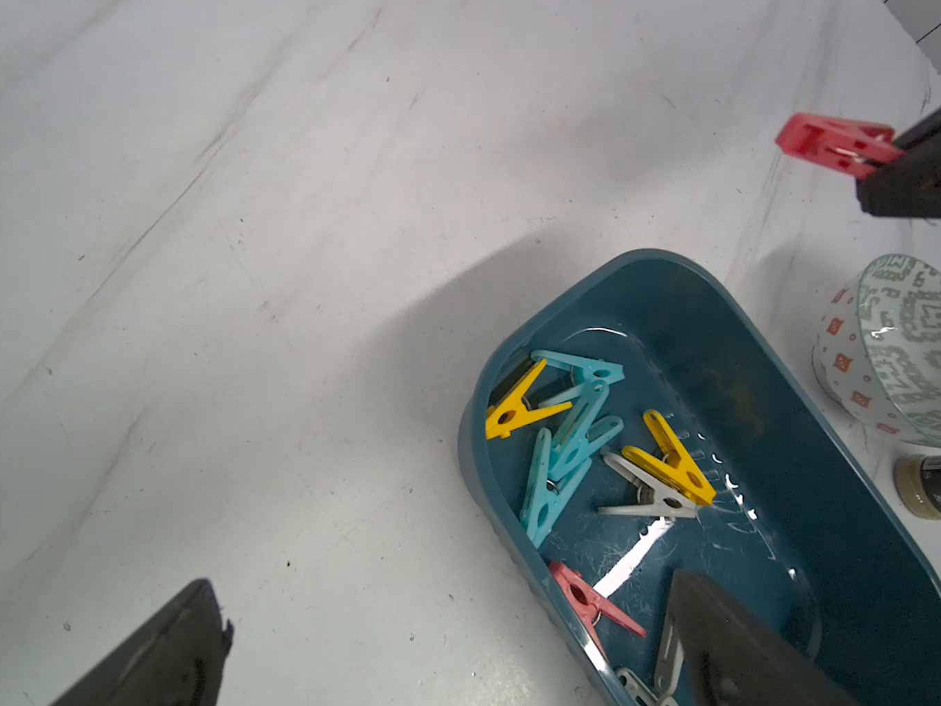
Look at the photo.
**What direction, left or right, puts the gripper in line with the bowl @ (905, 362)?**
Right.

**What lateral offset separates the yellow clothespin @ (675, 469) from the gripper's fingertips?**
0.14 meters right.

**remaining end effector advance to the yellow clothespin @ (675, 469)?**
Approx. 0.14 meters.

**Forward gap along the approach axis between gripper tips and the bowl @ (905, 362)?**
Approx. 0.22 meters.

